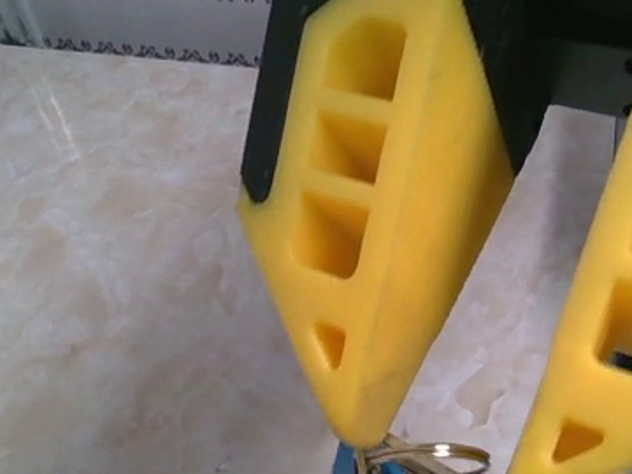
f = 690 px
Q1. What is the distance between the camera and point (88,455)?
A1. 43.7 cm

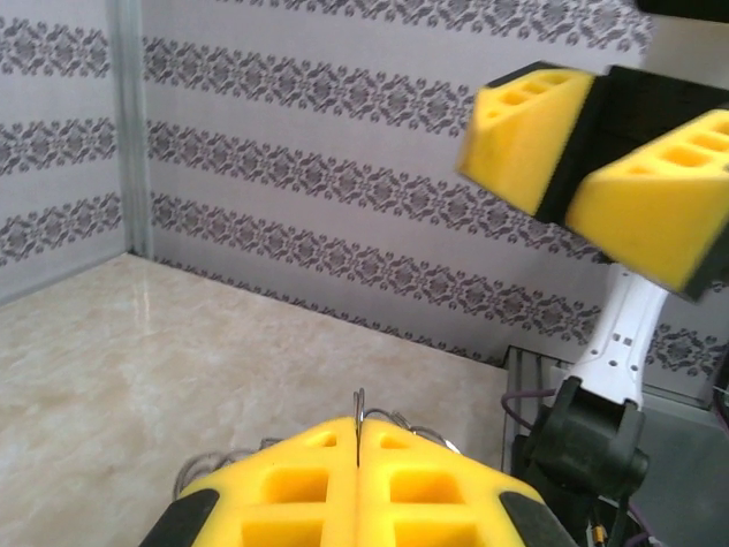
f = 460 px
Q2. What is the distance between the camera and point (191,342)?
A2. 62.3 cm

